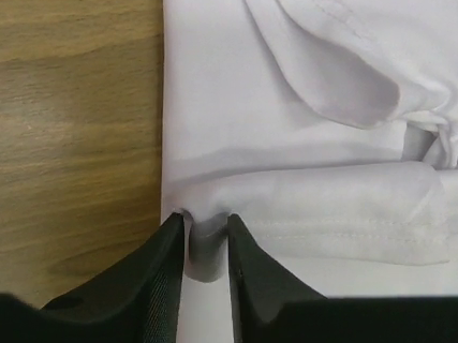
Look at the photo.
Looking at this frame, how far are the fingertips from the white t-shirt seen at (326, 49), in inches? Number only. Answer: 3.2
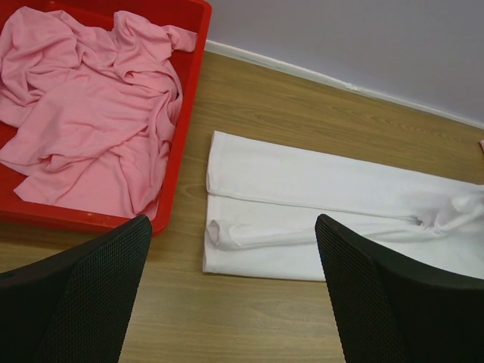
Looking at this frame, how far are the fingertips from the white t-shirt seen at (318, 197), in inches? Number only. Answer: 13.5
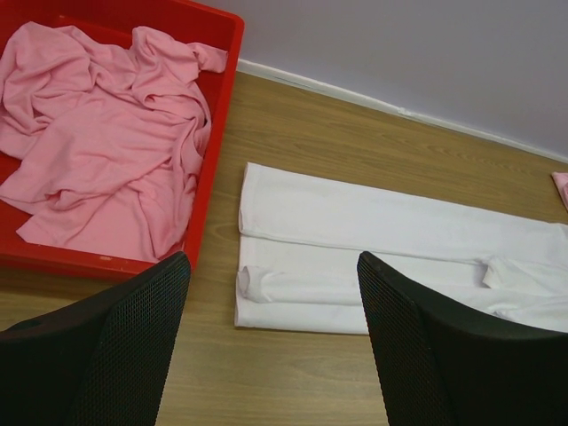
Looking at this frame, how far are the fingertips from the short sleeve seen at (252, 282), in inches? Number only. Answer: 9.2
